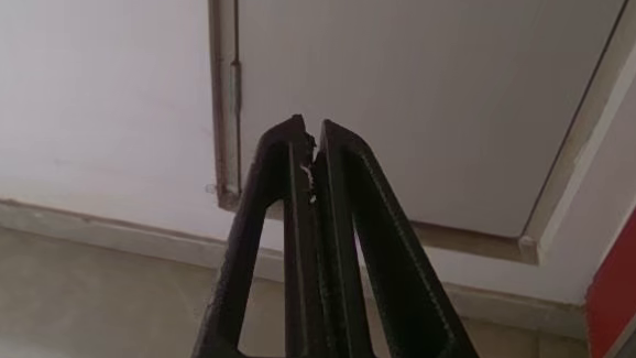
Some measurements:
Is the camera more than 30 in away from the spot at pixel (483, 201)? yes
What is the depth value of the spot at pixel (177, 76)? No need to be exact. Approximately 106 cm.
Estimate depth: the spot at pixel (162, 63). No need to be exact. The camera is 105 cm from the spot at pixel (162, 63).
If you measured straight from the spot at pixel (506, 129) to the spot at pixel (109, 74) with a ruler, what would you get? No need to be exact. I get 60 cm.
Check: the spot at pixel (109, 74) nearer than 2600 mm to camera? yes
